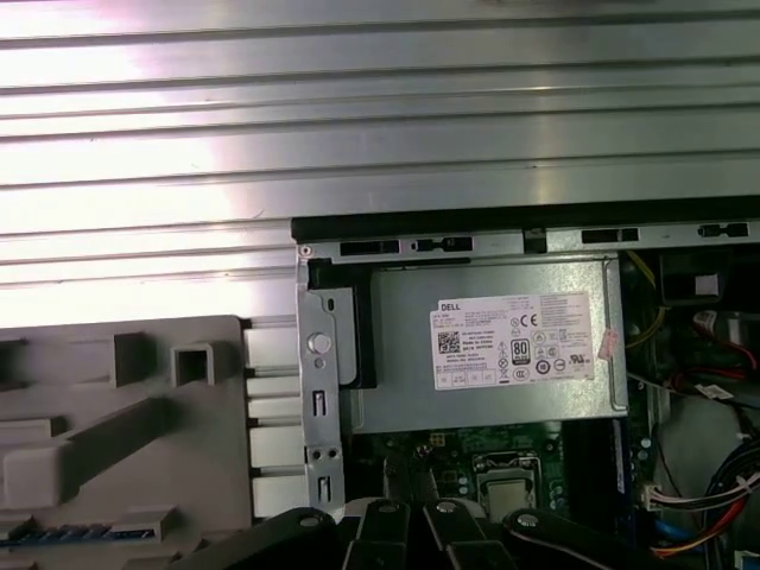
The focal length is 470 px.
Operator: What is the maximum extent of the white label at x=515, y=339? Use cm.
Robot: 7.7 cm
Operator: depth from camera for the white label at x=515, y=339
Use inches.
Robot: 8.8 in
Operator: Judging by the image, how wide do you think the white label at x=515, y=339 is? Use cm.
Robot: 4.2 cm
